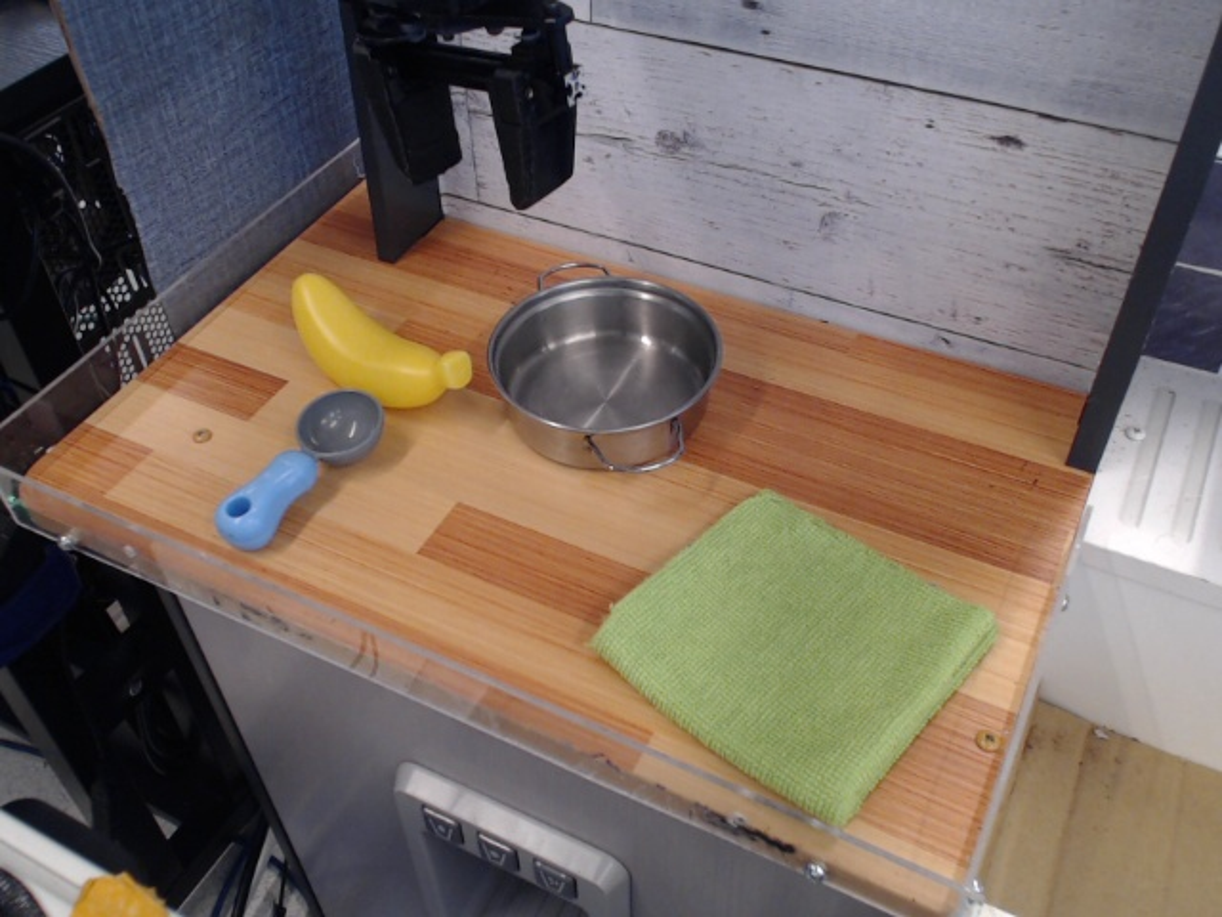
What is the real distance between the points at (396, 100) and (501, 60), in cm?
4.9
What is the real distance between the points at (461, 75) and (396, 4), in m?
0.031
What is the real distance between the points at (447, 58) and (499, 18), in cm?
3.8
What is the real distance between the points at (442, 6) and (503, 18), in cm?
2.3
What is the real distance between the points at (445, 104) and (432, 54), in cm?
3.3
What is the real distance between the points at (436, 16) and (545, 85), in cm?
4.3
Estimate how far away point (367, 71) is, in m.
0.414
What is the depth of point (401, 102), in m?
0.421
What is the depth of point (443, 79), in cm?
40.6
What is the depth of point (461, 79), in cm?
40.1
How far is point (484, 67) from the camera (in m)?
0.391
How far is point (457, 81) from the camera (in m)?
0.402
